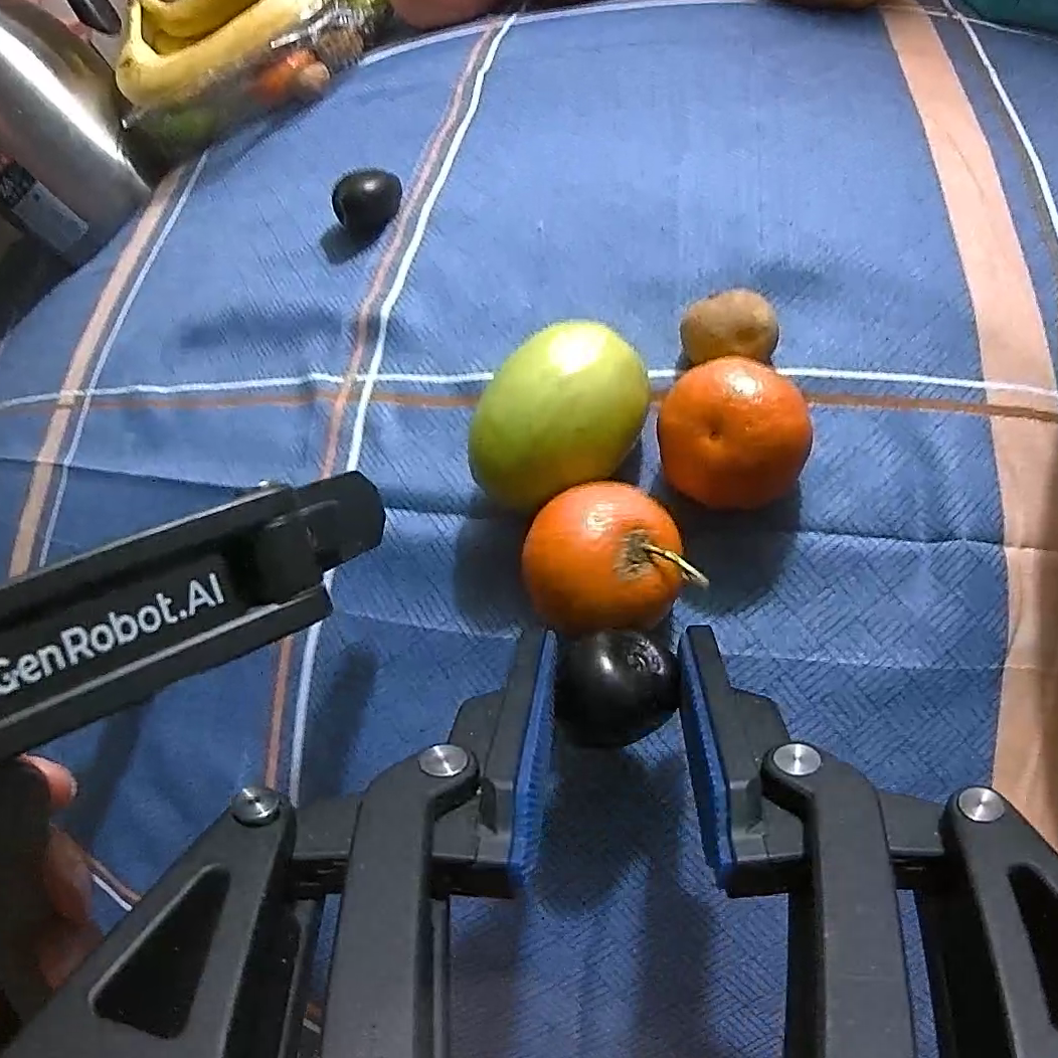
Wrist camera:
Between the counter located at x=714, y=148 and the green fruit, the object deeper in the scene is the counter.
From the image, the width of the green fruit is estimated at 1.9 inches.
